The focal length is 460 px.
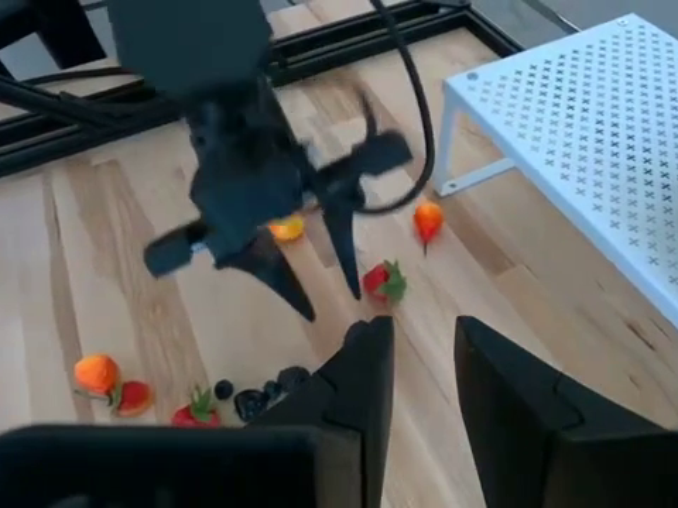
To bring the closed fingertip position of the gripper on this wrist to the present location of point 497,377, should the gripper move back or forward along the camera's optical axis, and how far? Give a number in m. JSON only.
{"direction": "back", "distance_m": 0.034}

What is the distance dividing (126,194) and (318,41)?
32.8cm

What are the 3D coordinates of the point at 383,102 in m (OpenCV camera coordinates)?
(0.057, -0.191, 0.575)

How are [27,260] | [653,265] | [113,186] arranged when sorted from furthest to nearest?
[113,186] → [27,260] → [653,265]

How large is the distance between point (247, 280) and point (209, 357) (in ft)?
0.26

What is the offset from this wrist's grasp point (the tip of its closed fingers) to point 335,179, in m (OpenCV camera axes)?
(-0.022, -0.065, 0.178)

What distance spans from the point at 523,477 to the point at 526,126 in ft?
1.06

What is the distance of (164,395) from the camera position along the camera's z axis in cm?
38.4

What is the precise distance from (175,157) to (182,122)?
0.198ft

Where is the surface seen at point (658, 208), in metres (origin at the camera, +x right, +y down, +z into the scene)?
(0.211, -0.030, 0.282)

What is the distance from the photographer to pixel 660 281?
252mm

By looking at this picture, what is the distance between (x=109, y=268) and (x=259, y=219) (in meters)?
0.28

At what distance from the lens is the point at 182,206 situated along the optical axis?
1.639 feet

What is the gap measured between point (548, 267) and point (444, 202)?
124 millimetres

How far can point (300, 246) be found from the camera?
458 millimetres

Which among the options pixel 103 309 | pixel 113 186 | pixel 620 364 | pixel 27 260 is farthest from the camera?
pixel 113 186

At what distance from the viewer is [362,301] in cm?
41.8

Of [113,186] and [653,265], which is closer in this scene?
[653,265]

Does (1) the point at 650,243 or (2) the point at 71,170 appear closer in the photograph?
(1) the point at 650,243

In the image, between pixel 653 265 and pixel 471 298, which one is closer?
pixel 653 265

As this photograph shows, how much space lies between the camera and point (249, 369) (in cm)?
39.0

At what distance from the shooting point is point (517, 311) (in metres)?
0.40

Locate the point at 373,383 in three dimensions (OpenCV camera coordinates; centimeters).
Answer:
(0.5, 2.0, 7.0)

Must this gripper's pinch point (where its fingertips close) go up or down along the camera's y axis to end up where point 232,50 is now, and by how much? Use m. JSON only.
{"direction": "up", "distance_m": 0.106}

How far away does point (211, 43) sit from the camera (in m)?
0.20

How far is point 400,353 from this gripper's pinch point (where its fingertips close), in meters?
0.29

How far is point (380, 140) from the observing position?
0.27m
